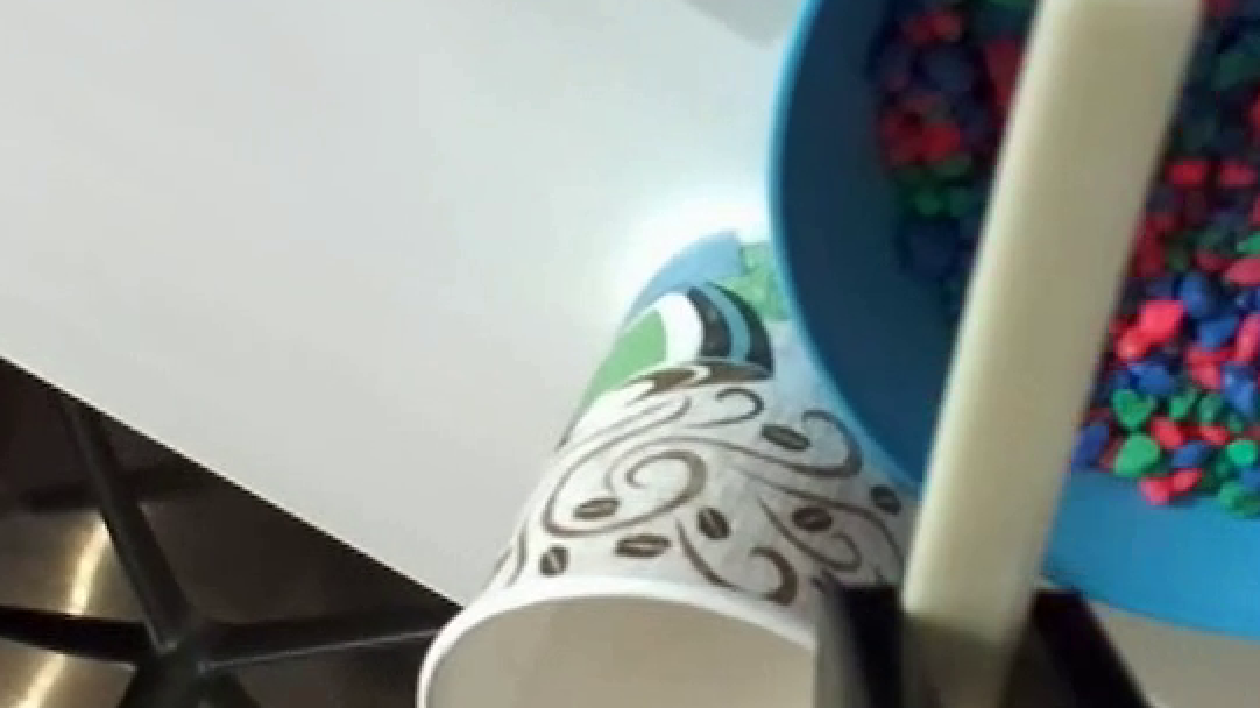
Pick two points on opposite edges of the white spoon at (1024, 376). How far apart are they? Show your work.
True size ≈ 1.2 cm
Edges: (951, 358), (1092, 393)
Apparent size = √((1092 - 951)² + (393 - 358)²) = 145 px
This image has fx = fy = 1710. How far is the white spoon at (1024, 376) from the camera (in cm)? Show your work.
Distance from the camera = focal length × true size / apparent size = 1710 × 1.2 / 145 = 14.2 cm
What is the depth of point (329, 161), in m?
0.351
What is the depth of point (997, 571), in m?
0.154
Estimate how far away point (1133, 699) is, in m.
0.143
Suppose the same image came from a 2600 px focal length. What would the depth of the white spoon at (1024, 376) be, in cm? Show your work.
Distance from the camera = focal length × true size / apparent size = 2600 × 1.2 / 145 = 21.5 cm
